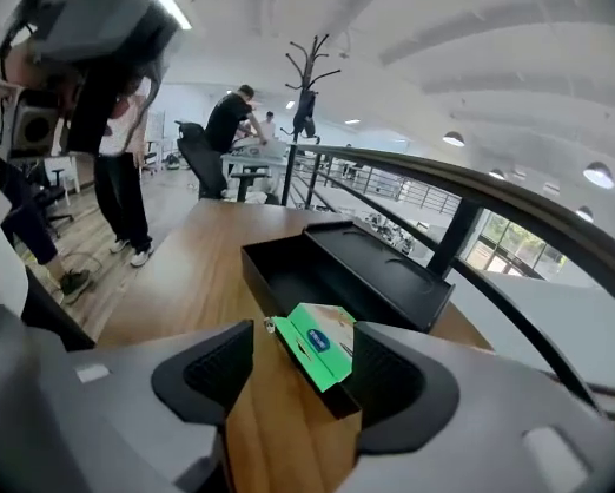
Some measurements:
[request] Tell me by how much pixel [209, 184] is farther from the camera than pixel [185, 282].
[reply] Around 91 centimeters.
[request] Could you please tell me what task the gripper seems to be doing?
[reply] The gripper seems to be putting a small package into a box or taking it out.
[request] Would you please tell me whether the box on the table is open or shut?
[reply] The box on the table is open.
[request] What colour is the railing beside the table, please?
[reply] Black
